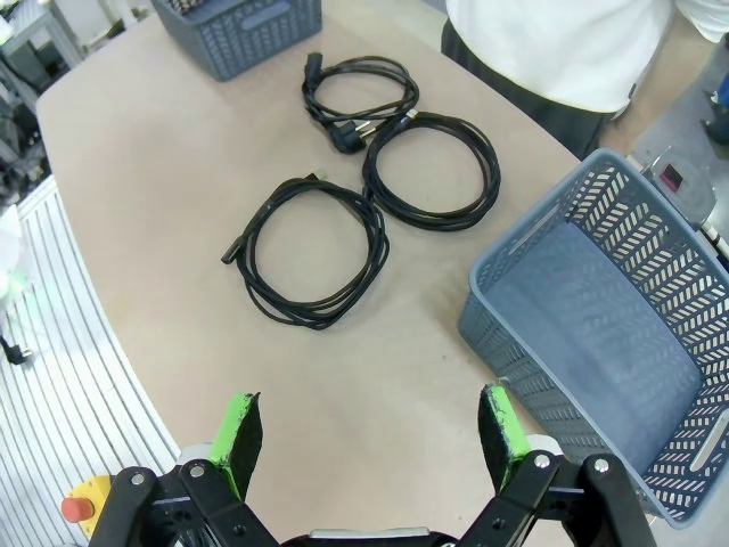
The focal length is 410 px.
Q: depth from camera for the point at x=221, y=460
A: Approximately 0.097 m
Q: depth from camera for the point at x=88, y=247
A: Approximately 0.469 m
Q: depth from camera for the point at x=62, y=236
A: Approximately 0.645 m
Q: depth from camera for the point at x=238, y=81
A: Approximately 0.560 m
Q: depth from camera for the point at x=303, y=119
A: Approximately 0.523 m
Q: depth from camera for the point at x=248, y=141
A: Approximately 0.513 m
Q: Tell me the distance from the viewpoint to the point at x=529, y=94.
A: Approximately 0.526 m
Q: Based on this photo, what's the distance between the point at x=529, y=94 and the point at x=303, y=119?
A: Approximately 0.327 m
